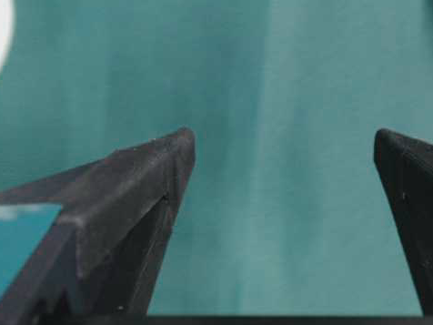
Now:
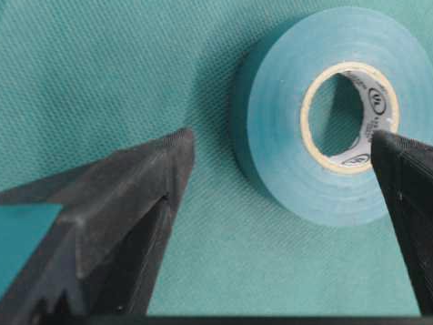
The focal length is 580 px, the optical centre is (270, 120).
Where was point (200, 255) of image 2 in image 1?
out of view
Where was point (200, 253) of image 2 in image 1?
out of view
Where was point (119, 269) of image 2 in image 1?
on the gripper
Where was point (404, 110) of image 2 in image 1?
out of view
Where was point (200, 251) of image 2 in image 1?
out of view
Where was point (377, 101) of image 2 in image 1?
out of view
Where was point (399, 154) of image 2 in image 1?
on the gripper
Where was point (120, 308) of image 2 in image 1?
on the gripper
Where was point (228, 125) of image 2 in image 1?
out of view
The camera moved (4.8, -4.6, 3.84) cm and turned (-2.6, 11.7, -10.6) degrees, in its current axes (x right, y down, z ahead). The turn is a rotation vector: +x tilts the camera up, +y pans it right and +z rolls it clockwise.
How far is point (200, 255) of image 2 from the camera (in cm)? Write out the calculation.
Match in image 1: out of view, so can't triangulate
Depth ≈ 19.0 cm
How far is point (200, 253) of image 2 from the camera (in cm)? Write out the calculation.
Match in image 1: out of view, so can't triangulate
Depth ≈ 19.0 cm
